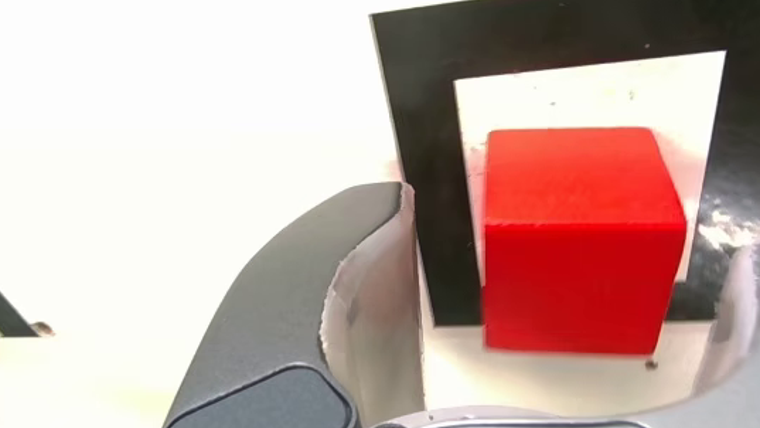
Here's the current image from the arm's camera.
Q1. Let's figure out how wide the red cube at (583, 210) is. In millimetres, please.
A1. 39 millimetres

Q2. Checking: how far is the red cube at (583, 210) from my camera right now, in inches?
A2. 4.4 inches

